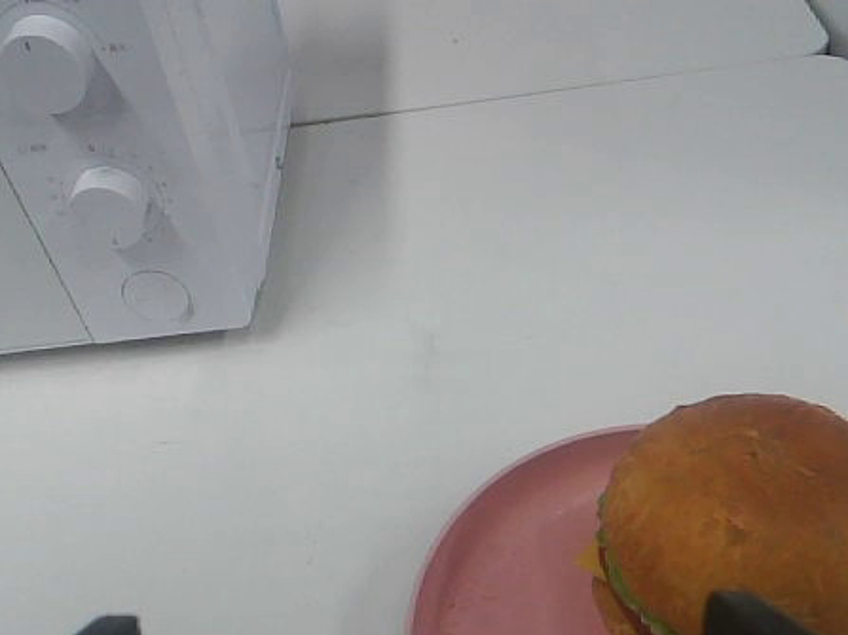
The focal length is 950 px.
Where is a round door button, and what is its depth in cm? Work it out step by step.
Position in the image: (154, 294)
Opposite edges: (124, 296), (188, 296)
Size in pixels = 188 − 124 = 64 px
True size ≈ 3.5 cm
Distance = focal length × true size / size in pixels = 950 × 3.5 / 64 = 52.0 cm
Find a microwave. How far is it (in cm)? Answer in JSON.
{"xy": [36, 175], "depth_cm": 46.1}
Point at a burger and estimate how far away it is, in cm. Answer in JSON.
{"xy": [761, 493], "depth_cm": 30.7}
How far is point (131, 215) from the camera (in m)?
0.462
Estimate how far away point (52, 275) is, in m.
0.507
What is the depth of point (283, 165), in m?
0.659
